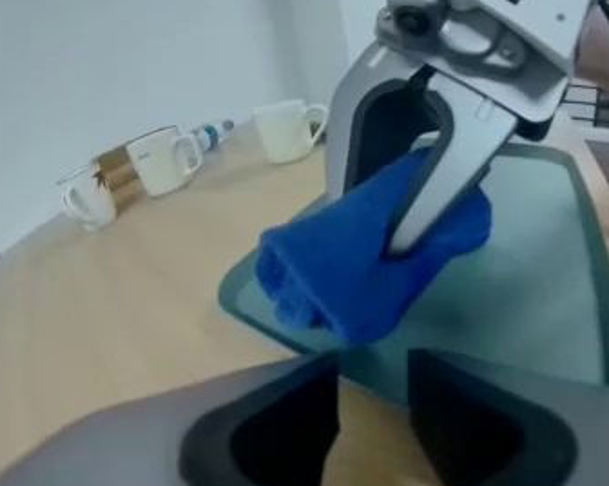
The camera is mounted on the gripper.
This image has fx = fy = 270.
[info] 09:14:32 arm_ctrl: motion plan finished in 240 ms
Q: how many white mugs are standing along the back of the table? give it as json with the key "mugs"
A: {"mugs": 3}
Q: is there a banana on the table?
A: no, there isn't
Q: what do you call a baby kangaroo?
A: a joey
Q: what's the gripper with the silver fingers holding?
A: a blue cloth
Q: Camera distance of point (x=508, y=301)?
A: I'd say 13.1 centimeters.
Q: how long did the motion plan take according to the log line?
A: the motion plan took 240 ms.
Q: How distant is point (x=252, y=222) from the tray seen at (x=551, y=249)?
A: It comes to 27.3 centimeters.
